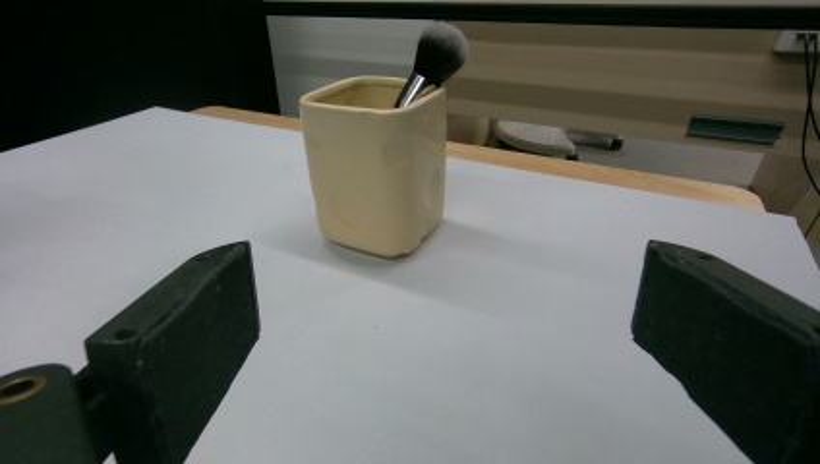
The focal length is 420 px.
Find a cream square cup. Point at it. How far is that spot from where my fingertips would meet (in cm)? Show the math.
Where the fingertips would meet: pixel (442, 256), depth ≈ 11.2 cm
Cream square cup: pixel (376, 165), depth ≈ 25.9 cm
Ahead = object depth − fingertip depth = 25.9 − 11.2 = 14.7 cm
Right of the fingertips ≈ -2.9 cm
Down from the fingertips ≈ -4.7 cm
Straight-line distance = √(ahead² + right² + down²) = √(14.7² + (-2.9)² + (-4.7)²) = 15.7 cm
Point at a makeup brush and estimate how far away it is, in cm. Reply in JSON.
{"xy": [432, 58], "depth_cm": 27.5}
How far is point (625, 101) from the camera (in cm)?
128.3
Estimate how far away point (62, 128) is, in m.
1.270
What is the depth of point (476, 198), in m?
0.382
